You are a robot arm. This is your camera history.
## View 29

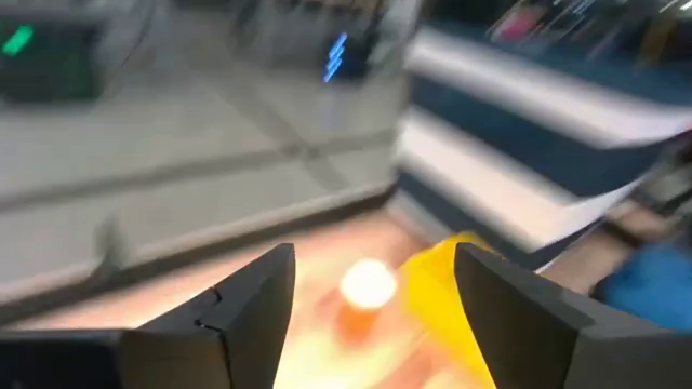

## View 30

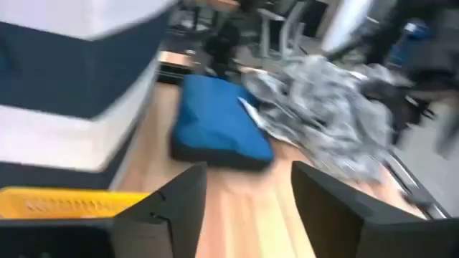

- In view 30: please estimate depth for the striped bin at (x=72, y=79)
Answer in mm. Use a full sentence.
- From the lens, the striped bin at (x=72, y=79) is about 153 mm away.
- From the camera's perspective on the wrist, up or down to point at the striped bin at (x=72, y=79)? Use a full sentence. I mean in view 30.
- To face the striped bin at (x=72, y=79) head-on, the arm should shift in its camera frame up.
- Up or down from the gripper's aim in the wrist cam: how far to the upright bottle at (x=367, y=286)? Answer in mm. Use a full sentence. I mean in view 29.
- In the wrist camera image, the vertical offset of the upright bottle at (x=367, y=286) from the gripper's pointing line is 135 mm down.
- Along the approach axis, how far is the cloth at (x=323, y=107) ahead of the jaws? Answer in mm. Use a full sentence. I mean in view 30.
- The approach-axis offset between the TCP and the cloth at (x=323, y=107) is 358 mm.
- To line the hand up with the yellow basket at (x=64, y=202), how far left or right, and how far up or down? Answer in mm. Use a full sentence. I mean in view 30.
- Aiming the tool tip at the yellow basket at (x=64, y=202) without moving forward requires 181 mm left and 93 mm down.
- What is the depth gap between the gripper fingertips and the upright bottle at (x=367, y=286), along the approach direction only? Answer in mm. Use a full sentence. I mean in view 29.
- The approach-axis offset between the TCP and the upright bottle at (x=367, y=286) is 184 mm.
